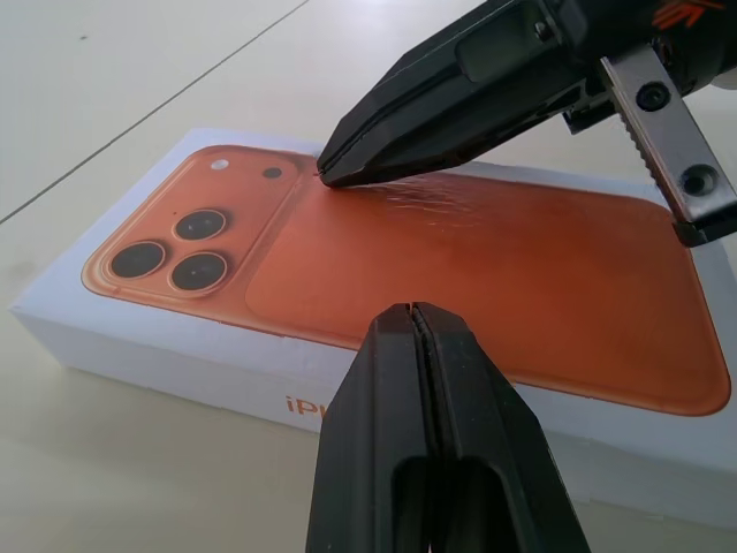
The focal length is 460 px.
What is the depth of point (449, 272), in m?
0.120
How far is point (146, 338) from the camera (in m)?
0.107
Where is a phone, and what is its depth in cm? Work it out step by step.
Pixel: (324, 256)
Edge pixels: (144, 203), (709, 317)
Span in pixels = sqrt((709 - 144)**2 + (317 - 203)**2) = 576 px
True span ~ 16.2 cm
Distance from the camera = focal length * true span / span in pixels = 460 * 16.2 / 576 = 12.9 cm
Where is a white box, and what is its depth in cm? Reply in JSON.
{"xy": [663, 463], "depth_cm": 9.0}
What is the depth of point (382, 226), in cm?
13.5
